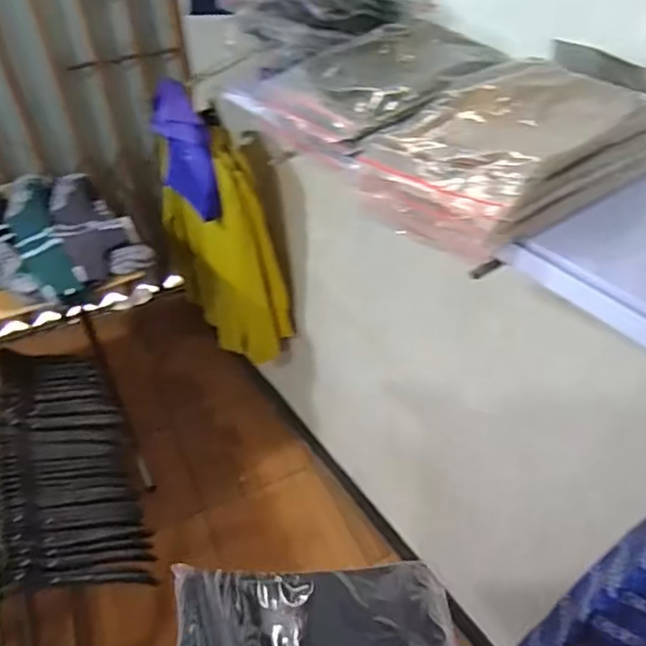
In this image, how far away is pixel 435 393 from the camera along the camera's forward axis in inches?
56.79

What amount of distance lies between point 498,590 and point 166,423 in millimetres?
1270

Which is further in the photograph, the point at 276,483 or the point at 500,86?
the point at 276,483

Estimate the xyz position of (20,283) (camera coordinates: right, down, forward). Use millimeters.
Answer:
(-649, -82, 1278)

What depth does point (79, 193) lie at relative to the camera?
5.028ft

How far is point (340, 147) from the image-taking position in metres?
0.919

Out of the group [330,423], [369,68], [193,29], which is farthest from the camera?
[193,29]

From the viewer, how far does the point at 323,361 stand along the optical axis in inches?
73.06

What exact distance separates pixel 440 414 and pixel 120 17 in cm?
178.7

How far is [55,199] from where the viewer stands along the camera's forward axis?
150.1cm

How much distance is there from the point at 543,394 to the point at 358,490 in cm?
76.8

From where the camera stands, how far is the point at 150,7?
2.110m

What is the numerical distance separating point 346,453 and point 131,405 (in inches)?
32.21

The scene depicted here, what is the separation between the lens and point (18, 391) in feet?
4.142

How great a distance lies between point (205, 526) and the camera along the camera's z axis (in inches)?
72.73

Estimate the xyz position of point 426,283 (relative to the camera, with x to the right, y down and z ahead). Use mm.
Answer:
(253, -96, 1441)

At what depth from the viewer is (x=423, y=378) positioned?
1483mm

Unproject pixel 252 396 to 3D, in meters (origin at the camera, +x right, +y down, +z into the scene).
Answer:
(-0.255, 0.269, 2.147)

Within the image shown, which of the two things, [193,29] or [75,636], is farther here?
[193,29]

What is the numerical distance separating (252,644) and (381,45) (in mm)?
1005

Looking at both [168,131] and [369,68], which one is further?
[168,131]

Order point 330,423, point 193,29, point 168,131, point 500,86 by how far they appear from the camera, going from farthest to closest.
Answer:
point 193,29 > point 330,423 > point 168,131 > point 500,86

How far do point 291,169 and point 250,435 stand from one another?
0.947 meters
